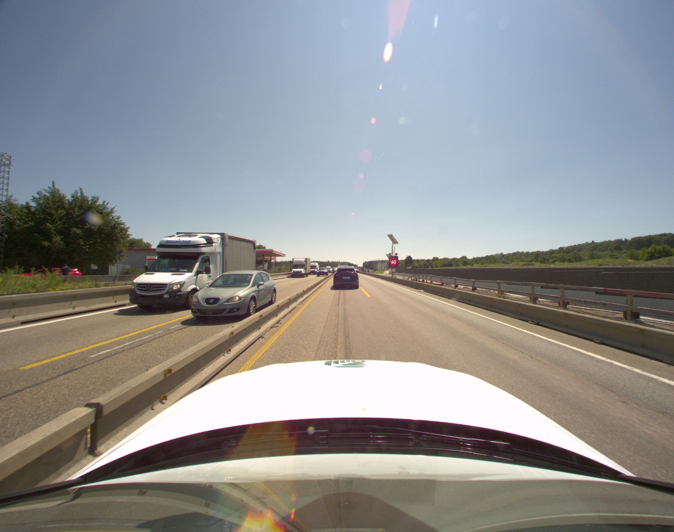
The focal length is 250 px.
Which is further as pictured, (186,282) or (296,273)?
(296,273)

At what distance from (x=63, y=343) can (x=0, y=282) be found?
1670 cm

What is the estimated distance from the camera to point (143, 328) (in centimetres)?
652

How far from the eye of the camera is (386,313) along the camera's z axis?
26.5ft

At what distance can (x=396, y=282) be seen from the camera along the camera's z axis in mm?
24868

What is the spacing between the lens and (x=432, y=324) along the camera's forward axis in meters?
6.49

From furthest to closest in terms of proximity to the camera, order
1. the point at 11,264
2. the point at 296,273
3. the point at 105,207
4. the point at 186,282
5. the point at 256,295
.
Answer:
the point at 296,273, the point at 105,207, the point at 11,264, the point at 186,282, the point at 256,295

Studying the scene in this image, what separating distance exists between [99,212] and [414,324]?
35445 millimetres

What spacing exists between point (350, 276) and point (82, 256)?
88.7ft

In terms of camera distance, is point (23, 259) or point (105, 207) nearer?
point (23, 259)

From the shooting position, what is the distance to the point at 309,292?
1382 centimetres

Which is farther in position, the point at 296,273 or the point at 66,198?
the point at 296,273

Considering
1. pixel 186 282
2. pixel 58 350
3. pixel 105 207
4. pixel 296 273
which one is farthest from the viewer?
pixel 296 273

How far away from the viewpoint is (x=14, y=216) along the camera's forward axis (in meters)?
24.7

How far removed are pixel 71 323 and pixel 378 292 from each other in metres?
12.4

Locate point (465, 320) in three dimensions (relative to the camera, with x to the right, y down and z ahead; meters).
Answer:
(3.45, 1.54, 7.00)

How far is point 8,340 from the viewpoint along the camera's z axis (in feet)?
18.0

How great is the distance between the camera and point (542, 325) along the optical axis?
21.9ft

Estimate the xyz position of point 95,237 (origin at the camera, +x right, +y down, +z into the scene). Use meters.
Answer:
(-24.90, -2.75, 25.47)

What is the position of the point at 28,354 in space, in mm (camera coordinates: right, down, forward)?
(-5678, 1612, 4566)

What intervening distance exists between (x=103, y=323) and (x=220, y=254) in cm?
514

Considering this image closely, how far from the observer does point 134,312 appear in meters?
8.80

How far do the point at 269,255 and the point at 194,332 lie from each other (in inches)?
2353
